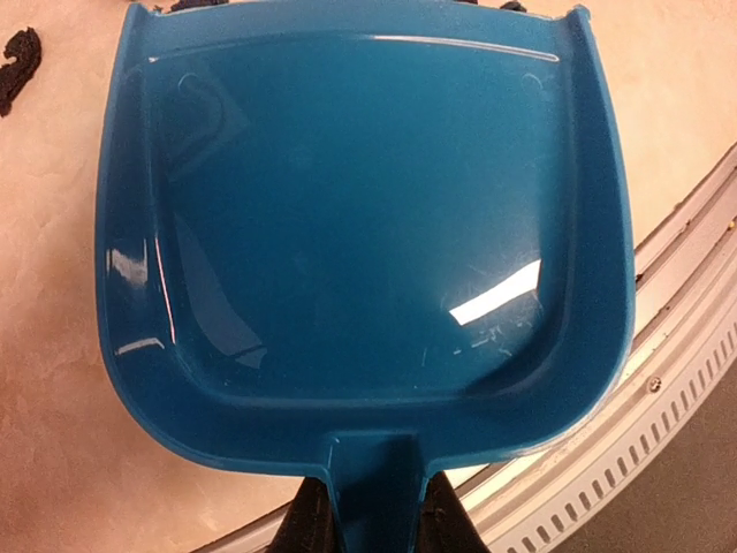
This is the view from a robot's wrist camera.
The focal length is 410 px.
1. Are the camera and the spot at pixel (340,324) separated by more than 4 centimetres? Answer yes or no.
yes
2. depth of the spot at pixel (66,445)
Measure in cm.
17.0 centimetres
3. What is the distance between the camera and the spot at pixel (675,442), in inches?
8.2 inches
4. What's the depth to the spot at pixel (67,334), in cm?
17.2 centimetres
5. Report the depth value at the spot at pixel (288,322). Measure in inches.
3.5 inches
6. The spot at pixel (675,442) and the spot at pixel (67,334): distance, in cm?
38.1 centimetres
